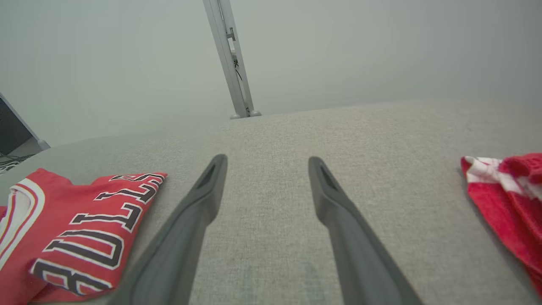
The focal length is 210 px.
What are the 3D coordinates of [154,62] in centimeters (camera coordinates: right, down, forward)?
(-35.7, -27.5, 64.1)

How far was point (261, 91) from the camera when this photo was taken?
672 millimetres

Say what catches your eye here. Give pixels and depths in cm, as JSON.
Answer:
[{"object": "jersey", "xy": [85, 225], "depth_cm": 17.6}]

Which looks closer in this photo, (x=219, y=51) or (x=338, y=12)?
(x=338, y=12)

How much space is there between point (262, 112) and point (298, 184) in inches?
20.63

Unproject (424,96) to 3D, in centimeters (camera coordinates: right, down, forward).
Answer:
(47.0, -16.1, 60.7)

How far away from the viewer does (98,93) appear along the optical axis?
2.380 feet

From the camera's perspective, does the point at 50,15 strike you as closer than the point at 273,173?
No

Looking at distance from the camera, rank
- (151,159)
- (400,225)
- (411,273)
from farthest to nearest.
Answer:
(151,159) > (400,225) > (411,273)

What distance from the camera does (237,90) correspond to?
26.36 inches

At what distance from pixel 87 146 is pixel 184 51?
365 mm

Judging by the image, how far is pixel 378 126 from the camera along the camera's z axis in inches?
11.58

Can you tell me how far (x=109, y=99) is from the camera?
2.407ft

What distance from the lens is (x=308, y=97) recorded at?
66.1 centimetres

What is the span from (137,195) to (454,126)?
0.395 metres

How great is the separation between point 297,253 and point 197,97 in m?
0.642

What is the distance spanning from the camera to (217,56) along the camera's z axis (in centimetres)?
61.4

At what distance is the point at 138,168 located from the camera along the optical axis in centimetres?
30.6
